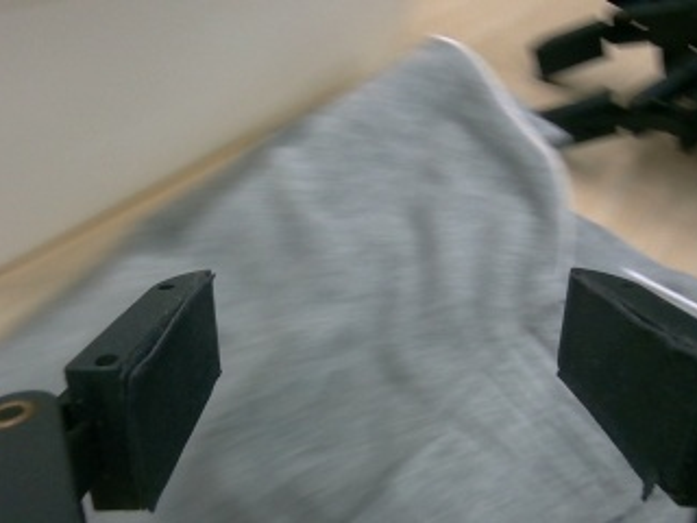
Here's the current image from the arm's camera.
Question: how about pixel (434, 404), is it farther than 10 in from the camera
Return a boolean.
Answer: False

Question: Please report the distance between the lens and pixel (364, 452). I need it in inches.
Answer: 6.0 in.

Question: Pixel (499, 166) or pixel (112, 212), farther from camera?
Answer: Pixel (499, 166) is more distant.

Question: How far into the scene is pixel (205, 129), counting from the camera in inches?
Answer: Estimated at 7.1 in.

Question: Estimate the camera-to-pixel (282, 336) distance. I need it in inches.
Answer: Depth: 6.6 in.

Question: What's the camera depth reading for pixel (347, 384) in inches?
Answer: I'd say 6.4 in.

